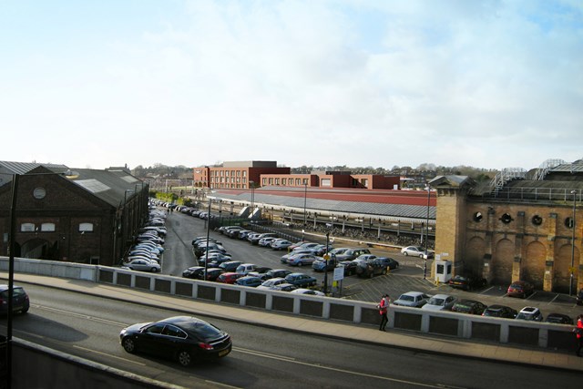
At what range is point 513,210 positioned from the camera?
1738 inches

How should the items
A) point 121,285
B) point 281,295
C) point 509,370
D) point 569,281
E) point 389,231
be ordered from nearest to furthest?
point 509,370 → point 281,295 → point 121,285 → point 569,281 → point 389,231

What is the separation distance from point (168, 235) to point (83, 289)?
4577 cm

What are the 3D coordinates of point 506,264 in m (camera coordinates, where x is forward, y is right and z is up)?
(44.62, 19.98, -6.50)

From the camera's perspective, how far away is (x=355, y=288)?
40219 millimetres

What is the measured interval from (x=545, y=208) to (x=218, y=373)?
121ft

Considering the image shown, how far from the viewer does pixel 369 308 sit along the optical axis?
69.8ft

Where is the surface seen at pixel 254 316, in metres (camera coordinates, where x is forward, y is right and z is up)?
(22.58, -1.73, -5.73)

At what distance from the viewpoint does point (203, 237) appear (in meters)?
66.2

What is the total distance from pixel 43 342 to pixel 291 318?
33.9 ft

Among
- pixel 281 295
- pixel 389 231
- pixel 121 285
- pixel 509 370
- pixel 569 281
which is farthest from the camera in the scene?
pixel 389 231

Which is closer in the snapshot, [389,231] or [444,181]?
[444,181]

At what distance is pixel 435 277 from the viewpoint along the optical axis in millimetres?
44500

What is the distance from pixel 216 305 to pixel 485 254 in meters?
30.1

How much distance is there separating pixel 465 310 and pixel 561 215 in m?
18.8

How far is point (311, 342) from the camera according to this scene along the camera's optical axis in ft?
63.0

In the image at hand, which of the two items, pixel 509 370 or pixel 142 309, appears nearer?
pixel 509 370

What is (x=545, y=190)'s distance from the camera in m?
45.0

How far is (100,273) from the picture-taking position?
1222 inches

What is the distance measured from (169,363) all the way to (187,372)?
1.02m

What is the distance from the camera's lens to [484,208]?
150ft

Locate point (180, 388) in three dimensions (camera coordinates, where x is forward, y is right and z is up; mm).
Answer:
(11516, -2649, -4643)

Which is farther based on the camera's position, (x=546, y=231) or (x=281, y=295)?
(x=546, y=231)
